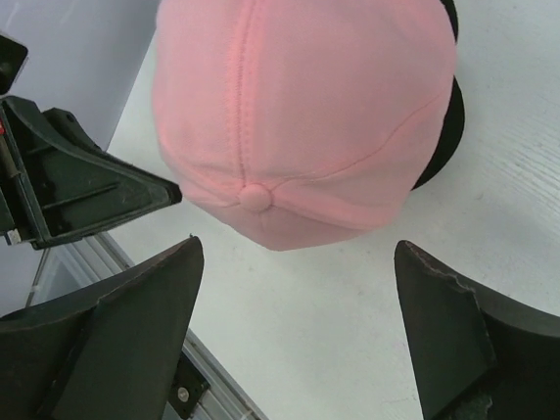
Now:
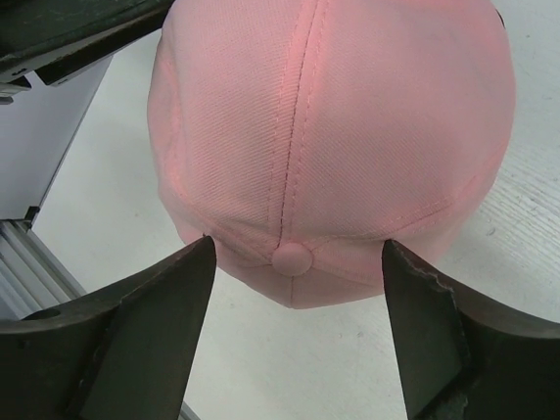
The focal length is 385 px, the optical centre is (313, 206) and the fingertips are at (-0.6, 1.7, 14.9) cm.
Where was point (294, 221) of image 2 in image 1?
[250, 165]
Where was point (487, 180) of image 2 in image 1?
[422, 126]
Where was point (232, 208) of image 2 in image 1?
[204, 156]
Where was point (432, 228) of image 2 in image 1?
[375, 167]
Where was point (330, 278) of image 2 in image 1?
[292, 216]
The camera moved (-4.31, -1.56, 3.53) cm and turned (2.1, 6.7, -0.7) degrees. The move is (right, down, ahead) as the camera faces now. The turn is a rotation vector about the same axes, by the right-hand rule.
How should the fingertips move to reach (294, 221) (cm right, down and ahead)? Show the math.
In image 1: (250, 165)
Lens distortion: small
Corrected for the turn = (250, 165) rotated by (-2.1, -6.7, 0.7) degrees = (203, 177)
Shift in x = 203 - 294 = -91 px
Pixels from centre = 203 - 313 = -110 px
Depth = (focal length × move right - pixels from centre × move ahead) / shift = (385 × (-4.31) - (-110) × 3.53) / (-91) = (-1659.35 - (-388.3)) / (-91) = -1271.05 / (-91) = 14.0 cm
Right of the camera = (x - centre x) × depth / focal length = (294 - 313) × 14.0 / 385 = -0.7 cm
Down from the camera = (y - centre y) × depth / focal length = (221 - 206) × 14.0 / 385 = 0.5 cm
From the fingertips = (right, down, depth) - fingertips = (-0.7, 0.5, 14.0) - (-0.6, 1.7, 14.9) = (-0.1, -1.2, -0.9) cm
Would closing now pinch that exact spot? maybe
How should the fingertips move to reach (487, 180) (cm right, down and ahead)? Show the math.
In image 1: (422, 126)
Lens distortion: small
Corrected for the turn = (422, 126) rotated by (-2.1, -6.7, 0.7) degrees = (375, 143)
Shift in x = 375 - 487 = -112 px
Pixels from centre = 375 - 313 = 62 px
Depth = (focal length × move right - pixels from centre × move ahead) / shift = (385 × (-4.31) - 62 × 3.53) / (-112) = (-1659.35 - 218.86) / (-112) = -1878.21 / (-112) = 16.8 cm
Right of the camera = (x - centre x) × depth / focal length = (487 - 313) × 16.8 / 385 = 7.6 cm
Down from the camera = (y - centre y) × depth / focal length = (180 - 206) × 16.8 / 385 = -1.1 cm
From the fingertips = (right, down, depth) - fingertips = (7.6, -1.1, 16.8) - (-0.6, 1.7, 14.9) = (8.2, -2.8, 1.9) cm
Would closing now pinch that exact spot? no
